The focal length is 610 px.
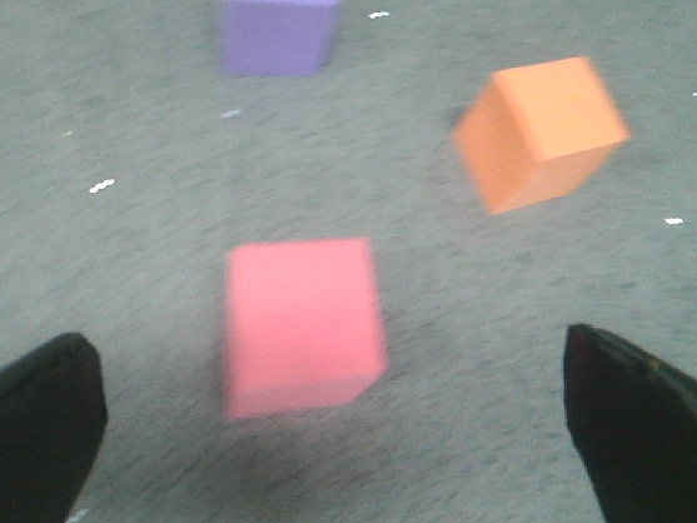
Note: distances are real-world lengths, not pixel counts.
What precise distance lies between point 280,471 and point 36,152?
20.8 centimetres

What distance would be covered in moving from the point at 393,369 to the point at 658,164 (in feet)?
0.796

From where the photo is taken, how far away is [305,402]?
28.5 centimetres

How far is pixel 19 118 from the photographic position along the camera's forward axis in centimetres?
32.9

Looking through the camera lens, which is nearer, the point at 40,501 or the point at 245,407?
the point at 40,501

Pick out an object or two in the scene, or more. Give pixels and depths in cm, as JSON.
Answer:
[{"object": "purple block", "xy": [280, 15], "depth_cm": 33.4}, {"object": "orange block", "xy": [539, 133], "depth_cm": 32.6}, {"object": "red block", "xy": [300, 324], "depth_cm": 25.4}]

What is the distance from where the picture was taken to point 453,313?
0.340 metres

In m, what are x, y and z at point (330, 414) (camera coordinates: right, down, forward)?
(-0.009, 0.074, 0.302)

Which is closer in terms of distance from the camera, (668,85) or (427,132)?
(427,132)

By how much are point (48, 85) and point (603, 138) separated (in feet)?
1.016

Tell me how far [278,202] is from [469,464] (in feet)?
0.553

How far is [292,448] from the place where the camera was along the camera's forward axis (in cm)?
29.2

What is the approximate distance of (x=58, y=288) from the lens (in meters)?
0.297

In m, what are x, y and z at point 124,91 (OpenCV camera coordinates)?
(-0.130, -0.098, 0.350)

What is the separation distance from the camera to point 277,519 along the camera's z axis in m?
0.279

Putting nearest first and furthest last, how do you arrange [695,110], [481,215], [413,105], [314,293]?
[314,293] → [481,215] → [413,105] → [695,110]

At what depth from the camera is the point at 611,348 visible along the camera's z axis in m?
0.095

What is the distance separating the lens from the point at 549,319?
13.84 inches
